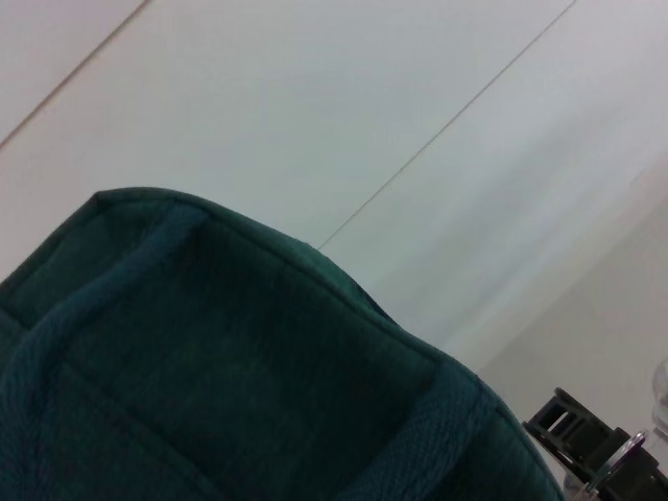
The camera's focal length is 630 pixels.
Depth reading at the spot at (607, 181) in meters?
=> 1.238 meters.
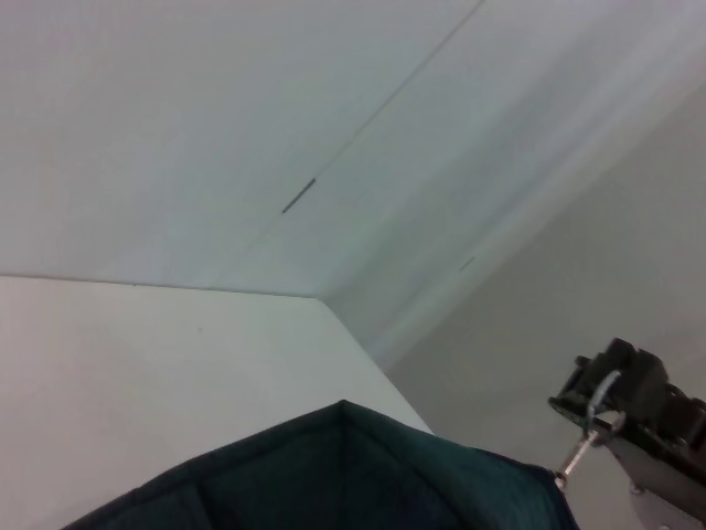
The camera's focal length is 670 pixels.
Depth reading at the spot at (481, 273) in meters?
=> 1.481 meters.
